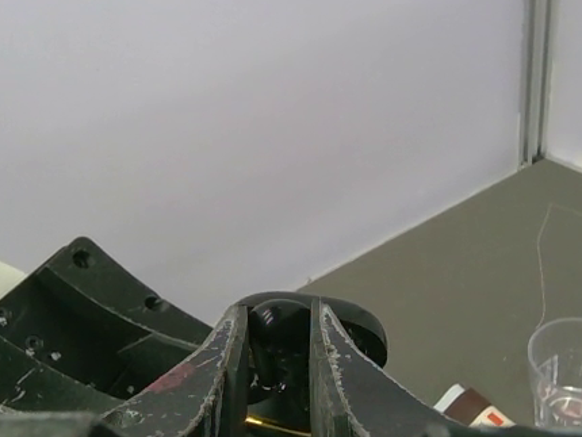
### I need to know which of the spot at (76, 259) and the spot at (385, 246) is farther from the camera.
the spot at (385, 246)

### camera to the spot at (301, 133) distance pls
about 0.666m

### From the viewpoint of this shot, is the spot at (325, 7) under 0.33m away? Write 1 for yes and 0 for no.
0

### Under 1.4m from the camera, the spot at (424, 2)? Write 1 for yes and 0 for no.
1

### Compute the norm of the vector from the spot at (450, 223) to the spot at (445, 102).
about 0.172m

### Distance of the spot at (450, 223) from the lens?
about 0.743m

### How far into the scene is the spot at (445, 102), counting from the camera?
about 0.755m

